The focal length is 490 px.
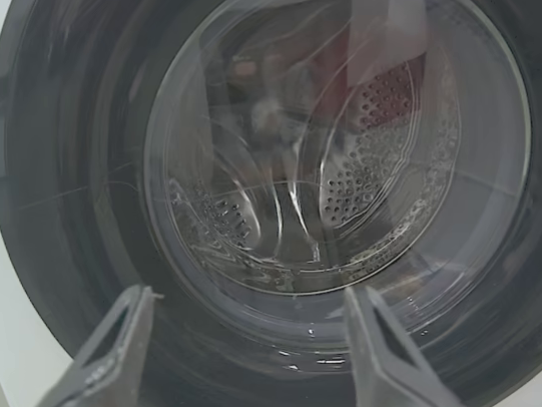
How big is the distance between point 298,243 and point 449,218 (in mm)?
135

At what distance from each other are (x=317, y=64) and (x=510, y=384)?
0.32 metres

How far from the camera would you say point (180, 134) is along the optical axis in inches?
14.47

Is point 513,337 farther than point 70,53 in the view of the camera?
Yes

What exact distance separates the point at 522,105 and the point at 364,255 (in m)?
0.17

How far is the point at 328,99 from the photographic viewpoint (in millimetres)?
395

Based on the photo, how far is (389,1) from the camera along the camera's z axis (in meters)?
0.35

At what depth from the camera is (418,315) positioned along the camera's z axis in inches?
17.08

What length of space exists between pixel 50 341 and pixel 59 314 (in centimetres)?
4.7

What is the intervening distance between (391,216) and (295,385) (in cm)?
17.2

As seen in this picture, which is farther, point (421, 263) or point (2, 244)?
point (421, 263)

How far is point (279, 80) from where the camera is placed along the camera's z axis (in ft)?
1.24

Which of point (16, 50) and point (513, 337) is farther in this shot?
point (513, 337)

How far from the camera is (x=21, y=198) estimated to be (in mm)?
323

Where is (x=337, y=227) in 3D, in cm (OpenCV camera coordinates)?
(5.9, 2.2, 44.1)

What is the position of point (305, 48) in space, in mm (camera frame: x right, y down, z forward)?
(24, -108, 369)

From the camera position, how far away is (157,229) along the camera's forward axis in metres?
0.38

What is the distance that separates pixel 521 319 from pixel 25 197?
403 millimetres

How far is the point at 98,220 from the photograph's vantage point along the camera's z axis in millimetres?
342

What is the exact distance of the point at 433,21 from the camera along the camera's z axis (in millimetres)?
366

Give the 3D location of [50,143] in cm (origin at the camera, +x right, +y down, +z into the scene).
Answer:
(-14.2, -3.8, 31.7)
